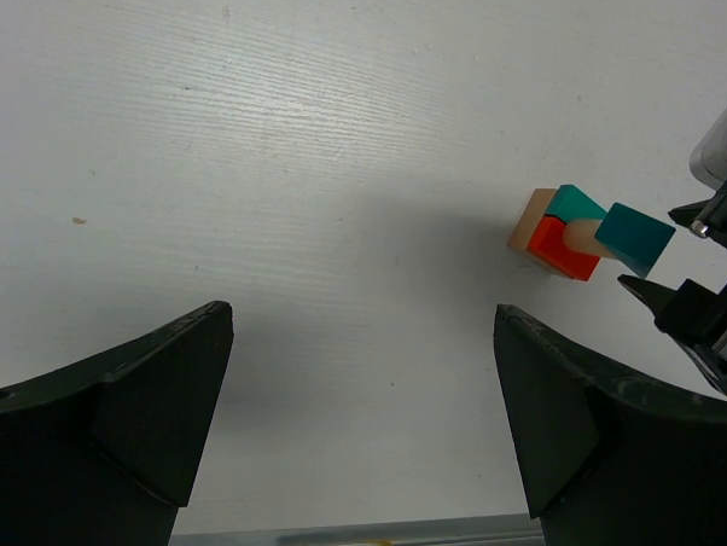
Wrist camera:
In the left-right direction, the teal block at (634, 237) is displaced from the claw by 15.1 centimeters to the right.
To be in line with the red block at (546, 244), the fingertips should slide 12.1 centimeters to the right.
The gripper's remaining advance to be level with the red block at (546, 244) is 13.5 centimeters.
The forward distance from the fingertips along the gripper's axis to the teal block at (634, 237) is 9.9 centimeters.
